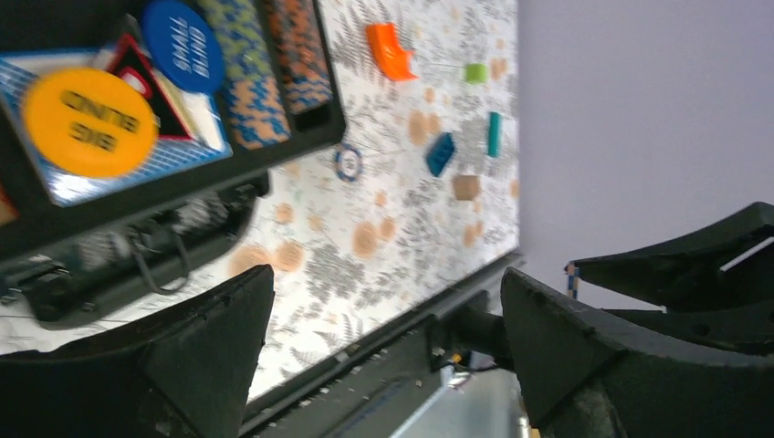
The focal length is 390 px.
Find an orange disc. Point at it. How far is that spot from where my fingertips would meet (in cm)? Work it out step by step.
Where the fingertips would meet: pixel (383, 272), depth ≈ 14.9 cm
Orange disc: pixel (89, 119), depth ≈ 17.2 cm
Forward = object depth - fingertip depth = 17.2 - 14.9 = 2.3 cm
Right of the fingertips ≈ -13.1 cm
Down from the fingertips ≈ -6.5 cm
Straight-line distance = sqrt(forward^2 + right^2 + down^2) = sqrt(2.3^2 + (-13.1)^2 + (-6.5)^2) = 14.8 cm
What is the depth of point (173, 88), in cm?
20.8
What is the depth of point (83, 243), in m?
0.23
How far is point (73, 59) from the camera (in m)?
0.18
